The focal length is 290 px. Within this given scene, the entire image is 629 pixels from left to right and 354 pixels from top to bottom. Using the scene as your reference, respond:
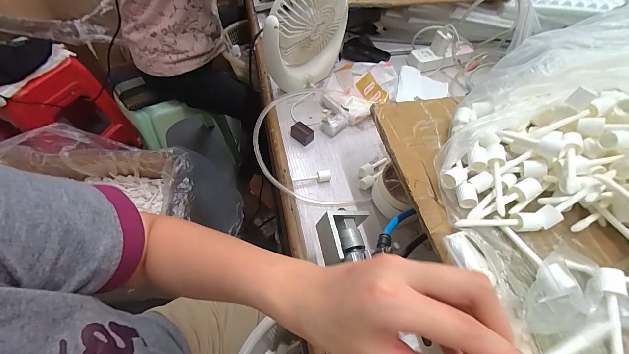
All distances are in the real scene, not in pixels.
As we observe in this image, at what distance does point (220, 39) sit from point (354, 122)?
633mm

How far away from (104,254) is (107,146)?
32.34 inches

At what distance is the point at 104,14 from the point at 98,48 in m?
0.17

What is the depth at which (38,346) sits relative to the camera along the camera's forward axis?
0.576 feet

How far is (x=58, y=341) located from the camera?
0.19 meters

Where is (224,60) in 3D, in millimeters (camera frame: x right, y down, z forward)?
(-300, -390, 965)

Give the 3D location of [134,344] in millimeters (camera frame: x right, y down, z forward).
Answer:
(-148, 137, 237)

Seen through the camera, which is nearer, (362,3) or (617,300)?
(617,300)

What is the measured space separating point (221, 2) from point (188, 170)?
1151mm

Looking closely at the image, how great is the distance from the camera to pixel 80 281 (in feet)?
0.72

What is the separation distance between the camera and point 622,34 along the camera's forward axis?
30.2cm

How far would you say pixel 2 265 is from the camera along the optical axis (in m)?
0.18

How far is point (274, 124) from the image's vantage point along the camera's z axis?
54.2 cm

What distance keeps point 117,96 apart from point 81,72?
0.25 m

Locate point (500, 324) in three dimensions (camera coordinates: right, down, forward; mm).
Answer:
(93, 74, 145)

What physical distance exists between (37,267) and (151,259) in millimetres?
80

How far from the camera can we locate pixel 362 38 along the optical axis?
0.72 metres

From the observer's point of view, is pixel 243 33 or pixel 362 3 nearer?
pixel 362 3

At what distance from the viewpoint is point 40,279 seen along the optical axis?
19.7 centimetres

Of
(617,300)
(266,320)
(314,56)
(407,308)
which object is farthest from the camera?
(314,56)

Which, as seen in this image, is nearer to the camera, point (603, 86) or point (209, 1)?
point (603, 86)

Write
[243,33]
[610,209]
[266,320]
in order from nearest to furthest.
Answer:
[610,209] < [266,320] < [243,33]

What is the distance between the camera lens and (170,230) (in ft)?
0.93
